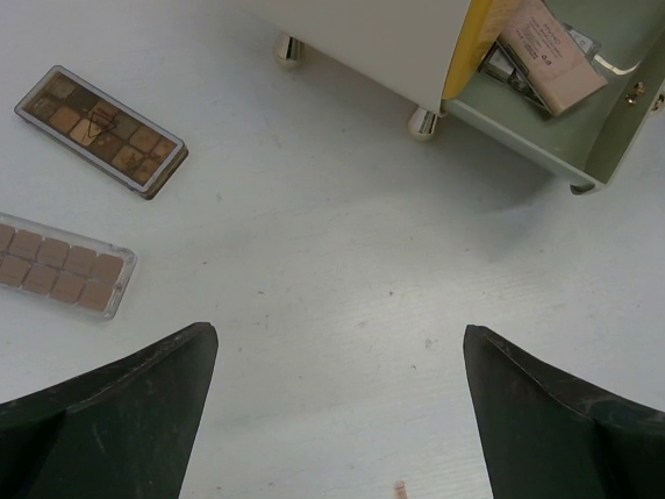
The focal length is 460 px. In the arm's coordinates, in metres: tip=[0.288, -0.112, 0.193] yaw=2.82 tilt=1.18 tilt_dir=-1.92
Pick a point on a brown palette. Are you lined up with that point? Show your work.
Brown palette: pixel (102, 130)
Where the gripper would land if lowered straight down: (331, 380)
Offset right in the picture: about -0.180 m
Offset up in the picture: about 0.186 m
Picture right, in the arm's axes = (cos(yaw), sin(yaw)) = (cos(2.82), sin(2.82)) = (-0.949, 0.316)
Picture up, in the arm's axes = (-sin(yaw), cos(yaw)) = (-0.316, -0.949)
Move = offset right * picture right + offset up * picture up = -0.180 * (-0.949, 0.316) + 0.186 * (-0.316, -0.949) = (0.112, -0.233) m
Target = tip + move = (0.288, -0.112) + (0.112, -0.233) = (0.400, -0.345) m
Distance to move = sqrt(0.112^2 + (-0.233)^2) = 0.259 m
Lined up (within 0.02 m)? 0.259 >= 0.02, so no
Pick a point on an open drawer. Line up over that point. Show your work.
Open drawer: pixel (595, 129)
Where the gripper would land if lowered straight down: (331, 380)
Offset right in the picture: about 0.202 m
Offset up in the picture: about 0.188 m
Picture right, in the arm's axes = (cos(yaw), sin(yaw)) = (cos(2.82), sin(2.82)) = (-0.949, 0.316)
Picture up, in the arm's axes = (-sin(yaw), cos(yaw)) = (-0.316, -0.949)
Move = offset right * picture right + offset up * picture up = 0.202 * (-0.949, 0.316) + 0.188 * (-0.316, -0.949) = (-0.251, -0.115) m
Target = tip + move = (0.288, -0.112) + (-0.251, -0.115) = (0.037, -0.227) m
Distance to move = sqrt((-0.251)^2 + (-0.115)^2) = 0.276 m
Lined up to begin with (within 0.02 m)? 0.276 >= 0.02, so no
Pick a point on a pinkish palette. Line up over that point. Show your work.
Pinkish palette: pixel (55, 262)
Where the gripper would land if lowered straight down: (331, 380)
Offset right in the picture: about -0.197 m
Offset up in the picture: about 0.079 m
Picture right, in the arm's axes = (cos(yaw), sin(yaw)) = (cos(2.82), sin(2.82)) = (-0.949, 0.316)
Picture up, in the arm's axes = (-sin(yaw), cos(yaw)) = (-0.316, -0.949)
Move = offset right * picture right + offset up * picture up = -0.197 * (-0.949, 0.316) + 0.079 * (-0.316, -0.949) = (0.162, -0.137) m
Target = tip + move = (0.288, -0.112) + (0.162, -0.137) = (0.450, -0.249) m
Distance to move = sqrt(0.162^2 + (-0.137)^2) = 0.212 m
Lined up to begin with (within 0.02 m)? 0.212 >= 0.02, so no
